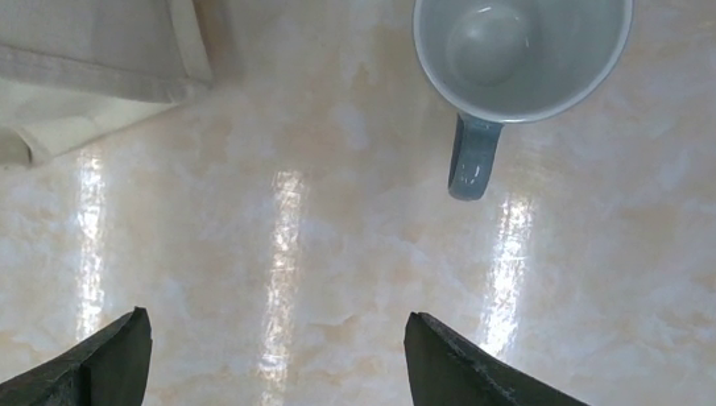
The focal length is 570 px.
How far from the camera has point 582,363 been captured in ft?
0.975

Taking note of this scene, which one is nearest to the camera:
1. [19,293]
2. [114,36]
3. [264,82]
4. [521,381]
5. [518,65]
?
[521,381]

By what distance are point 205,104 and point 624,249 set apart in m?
0.223

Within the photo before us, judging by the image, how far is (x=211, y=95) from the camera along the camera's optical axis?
30.0 cm

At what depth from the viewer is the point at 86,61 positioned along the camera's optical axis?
0.218 m

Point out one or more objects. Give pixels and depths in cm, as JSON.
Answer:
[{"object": "mug", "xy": [522, 19], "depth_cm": 27.9}]

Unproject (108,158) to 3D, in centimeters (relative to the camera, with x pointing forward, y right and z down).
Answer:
(30.9, -14.0, -2.5)

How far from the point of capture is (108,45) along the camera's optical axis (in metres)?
0.228

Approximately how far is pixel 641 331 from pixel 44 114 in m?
0.311

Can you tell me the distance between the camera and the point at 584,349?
29.6 cm

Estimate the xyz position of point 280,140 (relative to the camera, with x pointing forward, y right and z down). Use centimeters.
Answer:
(29.9, -4.1, -3.2)

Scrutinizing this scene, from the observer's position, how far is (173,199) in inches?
12.12

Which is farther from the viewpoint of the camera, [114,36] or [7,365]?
[7,365]

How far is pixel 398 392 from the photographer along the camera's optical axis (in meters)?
0.307

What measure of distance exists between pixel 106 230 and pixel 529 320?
236mm

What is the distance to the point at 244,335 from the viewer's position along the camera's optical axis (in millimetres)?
312

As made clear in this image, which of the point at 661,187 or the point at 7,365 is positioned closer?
the point at 661,187

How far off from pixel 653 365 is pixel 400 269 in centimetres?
13.3
